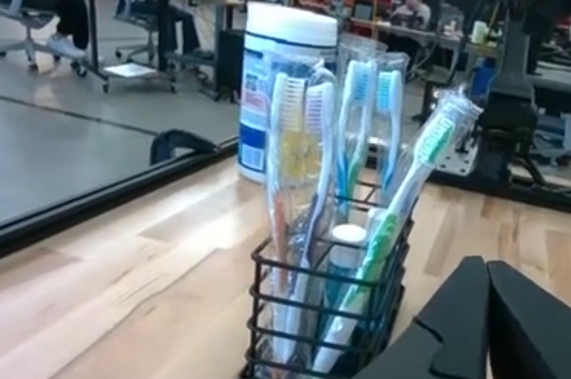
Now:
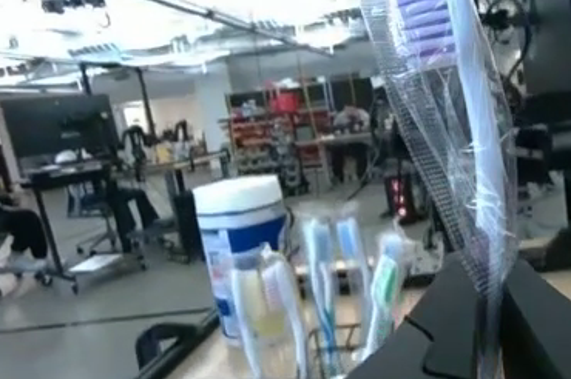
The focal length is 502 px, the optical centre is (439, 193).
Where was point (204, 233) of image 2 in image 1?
[248, 55]
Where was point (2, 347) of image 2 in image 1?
[27, 119]
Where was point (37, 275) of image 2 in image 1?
[74, 63]
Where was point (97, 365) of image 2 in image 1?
[109, 165]
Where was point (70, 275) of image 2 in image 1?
[104, 73]
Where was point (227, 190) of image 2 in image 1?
[281, 16]
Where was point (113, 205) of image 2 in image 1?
[160, 21]
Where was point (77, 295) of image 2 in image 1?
[106, 94]
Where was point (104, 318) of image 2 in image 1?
[126, 124]
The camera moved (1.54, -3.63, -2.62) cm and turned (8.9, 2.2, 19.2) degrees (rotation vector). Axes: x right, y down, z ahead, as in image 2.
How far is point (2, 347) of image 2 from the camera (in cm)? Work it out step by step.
Same point in image 1: (27, 119)
Lens distortion: too large to triangulate
Depth by eye ≈ 278.7 cm
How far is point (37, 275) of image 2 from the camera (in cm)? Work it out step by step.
Same point in image 1: (74, 63)
Lens distortion: too large to triangulate
Depth by eye ≈ 384.7 cm
